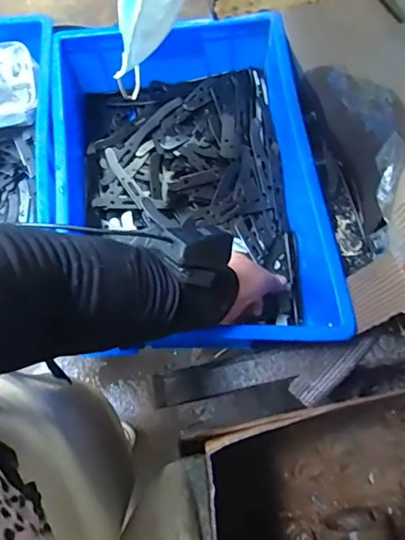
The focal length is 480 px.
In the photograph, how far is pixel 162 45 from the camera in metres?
0.615

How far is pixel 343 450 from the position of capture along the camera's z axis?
1.903 ft

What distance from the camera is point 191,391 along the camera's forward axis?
1.781 ft

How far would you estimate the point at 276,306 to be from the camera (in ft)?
1.923

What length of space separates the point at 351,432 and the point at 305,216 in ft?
0.839

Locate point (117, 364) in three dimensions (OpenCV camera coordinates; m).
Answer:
(-0.216, 0.235, 1.226)

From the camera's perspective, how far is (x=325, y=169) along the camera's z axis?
611 millimetres

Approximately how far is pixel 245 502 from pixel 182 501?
0.372 ft

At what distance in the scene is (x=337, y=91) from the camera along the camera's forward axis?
1.656 ft

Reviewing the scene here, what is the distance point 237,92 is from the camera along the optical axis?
646mm

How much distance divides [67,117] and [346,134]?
0.364 meters

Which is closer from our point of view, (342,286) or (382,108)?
(382,108)

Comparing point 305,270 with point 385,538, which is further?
point 305,270

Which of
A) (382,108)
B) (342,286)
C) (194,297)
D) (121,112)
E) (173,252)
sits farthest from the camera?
(121,112)

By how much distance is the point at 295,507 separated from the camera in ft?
1.797

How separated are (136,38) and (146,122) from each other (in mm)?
304

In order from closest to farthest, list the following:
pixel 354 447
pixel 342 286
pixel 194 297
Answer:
pixel 194 297 → pixel 342 286 → pixel 354 447

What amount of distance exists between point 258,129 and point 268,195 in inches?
3.66

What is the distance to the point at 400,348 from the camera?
0.556 m

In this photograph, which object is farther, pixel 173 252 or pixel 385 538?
pixel 385 538

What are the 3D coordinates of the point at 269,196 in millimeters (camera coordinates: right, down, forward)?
(85, -96, 616)

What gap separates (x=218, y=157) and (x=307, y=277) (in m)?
0.192

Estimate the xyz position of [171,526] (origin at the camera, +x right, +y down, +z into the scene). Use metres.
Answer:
(-0.031, 0.240, 0.478)
